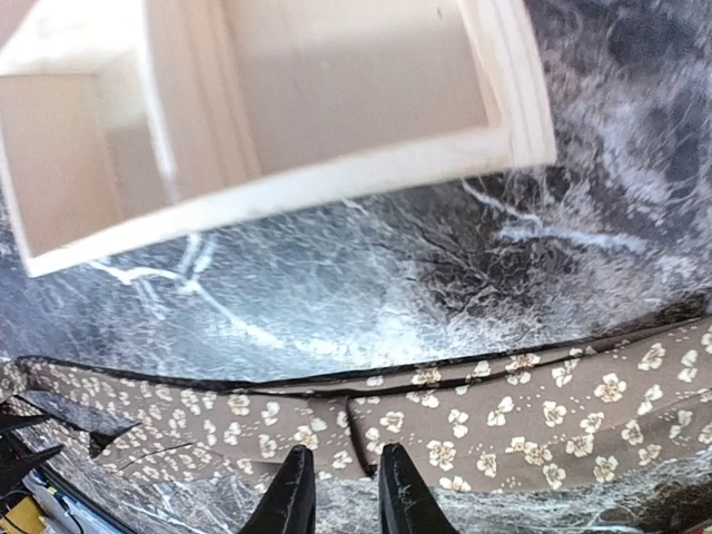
> I need to know: is point (37,308) nearer the camera than point (528,350) is? Write 1 for yes and 0 for no.
0
> Range to point (90,90), in inches? Roughly is fine. Just the number.
5
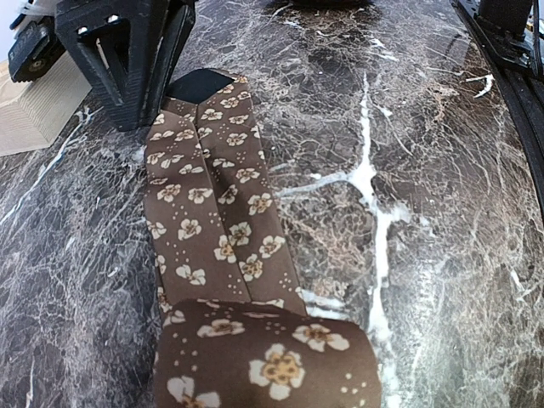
> I need to know: is point (136,151) nearer the camera than point (338,42) is? Write 1 for yes and 0 for no.
1
> Range to point (16,189), in inches? Roughly is fine. Just the number.
7
